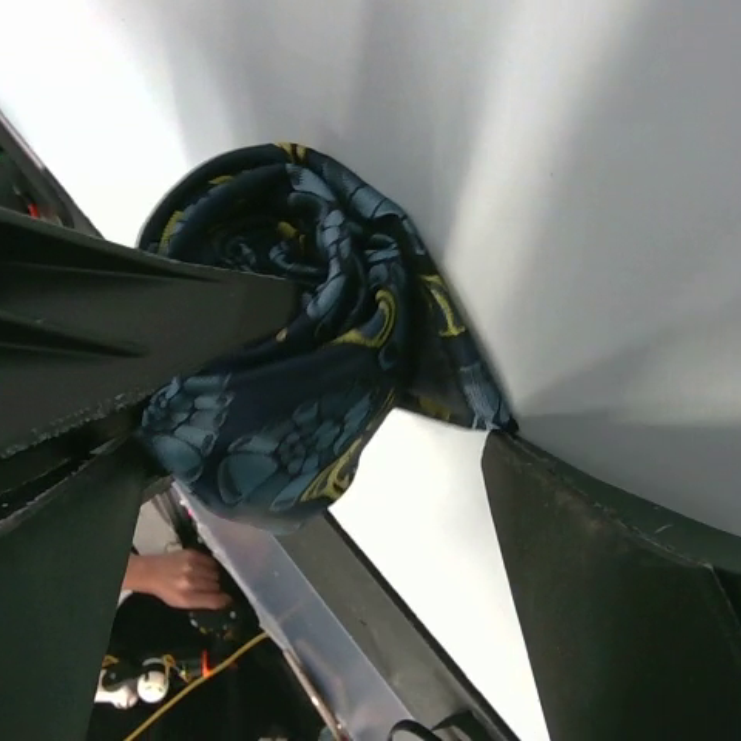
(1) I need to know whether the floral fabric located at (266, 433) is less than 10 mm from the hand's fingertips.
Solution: No
